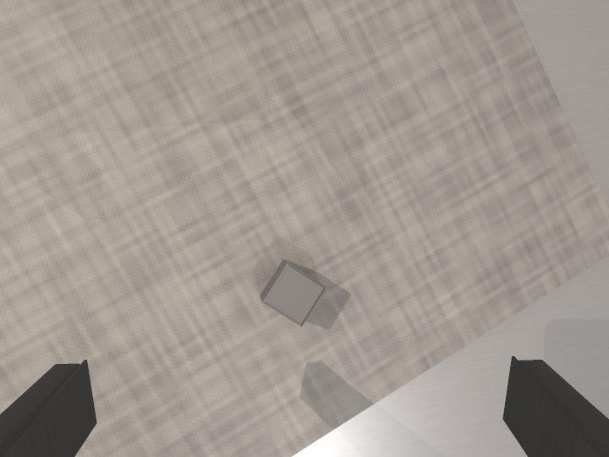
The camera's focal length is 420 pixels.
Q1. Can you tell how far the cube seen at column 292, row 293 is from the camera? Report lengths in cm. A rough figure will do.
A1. 16 centimeters.

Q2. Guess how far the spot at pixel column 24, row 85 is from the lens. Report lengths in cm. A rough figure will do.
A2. 16 centimeters.

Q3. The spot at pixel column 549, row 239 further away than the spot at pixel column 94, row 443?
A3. Yes.

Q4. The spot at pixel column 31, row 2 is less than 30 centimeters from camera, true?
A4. Yes.

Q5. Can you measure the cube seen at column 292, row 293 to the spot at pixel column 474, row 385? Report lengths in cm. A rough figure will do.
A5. 11 centimeters.

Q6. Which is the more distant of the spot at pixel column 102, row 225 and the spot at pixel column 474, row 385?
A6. The spot at pixel column 474, row 385.

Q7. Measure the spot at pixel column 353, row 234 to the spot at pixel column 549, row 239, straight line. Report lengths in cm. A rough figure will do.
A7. 10 centimeters.

